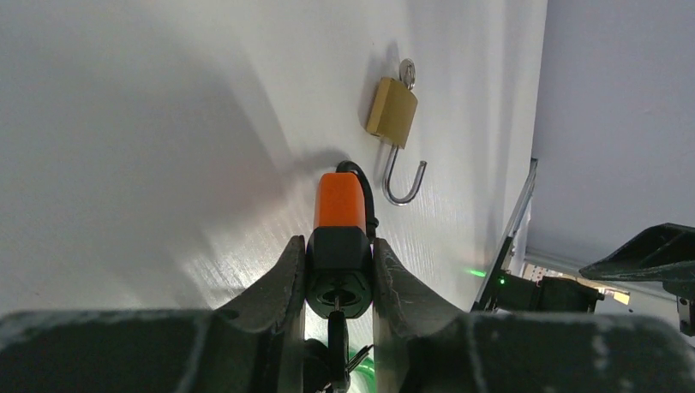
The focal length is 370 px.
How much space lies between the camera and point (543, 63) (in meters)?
0.645

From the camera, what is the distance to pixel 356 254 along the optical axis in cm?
11.8

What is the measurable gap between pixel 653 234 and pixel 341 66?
29.5cm

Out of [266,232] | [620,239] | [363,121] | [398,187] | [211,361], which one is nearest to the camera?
[211,361]

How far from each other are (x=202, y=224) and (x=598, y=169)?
0.810 m

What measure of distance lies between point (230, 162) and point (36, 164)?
55 millimetres

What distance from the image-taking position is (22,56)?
8.0cm

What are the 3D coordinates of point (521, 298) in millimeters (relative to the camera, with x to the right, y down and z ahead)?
(282, 165, 592)

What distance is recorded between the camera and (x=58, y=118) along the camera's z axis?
88 millimetres

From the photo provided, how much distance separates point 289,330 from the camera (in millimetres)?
76

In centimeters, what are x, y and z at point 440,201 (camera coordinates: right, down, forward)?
(8.4, 0.5, 33.0)

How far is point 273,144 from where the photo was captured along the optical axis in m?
0.147

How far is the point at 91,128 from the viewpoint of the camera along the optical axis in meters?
0.094

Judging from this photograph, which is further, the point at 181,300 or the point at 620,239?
the point at 620,239

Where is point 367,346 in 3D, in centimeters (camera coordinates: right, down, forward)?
(1.4, 10.4, 25.4)

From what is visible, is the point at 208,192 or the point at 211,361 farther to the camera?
the point at 208,192

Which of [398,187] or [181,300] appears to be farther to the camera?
[398,187]

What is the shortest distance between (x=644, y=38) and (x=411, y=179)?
21.18 inches

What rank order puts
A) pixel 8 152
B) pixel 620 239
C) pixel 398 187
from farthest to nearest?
pixel 620 239
pixel 398 187
pixel 8 152

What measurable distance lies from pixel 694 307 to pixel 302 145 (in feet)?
1.157

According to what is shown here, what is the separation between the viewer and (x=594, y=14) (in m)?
0.561

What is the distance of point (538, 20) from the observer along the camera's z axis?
528 millimetres

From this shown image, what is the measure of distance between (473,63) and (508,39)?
0.401ft
